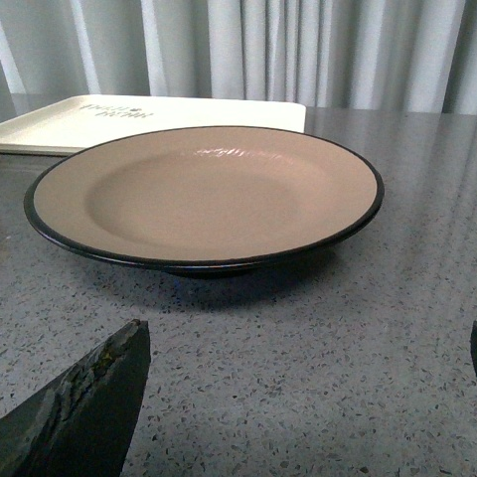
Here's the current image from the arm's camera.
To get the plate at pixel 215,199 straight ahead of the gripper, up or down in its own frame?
The gripper should go down.

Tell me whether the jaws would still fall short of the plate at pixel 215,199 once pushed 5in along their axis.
Yes.

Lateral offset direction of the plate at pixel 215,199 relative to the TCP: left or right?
Going by the photo, left.

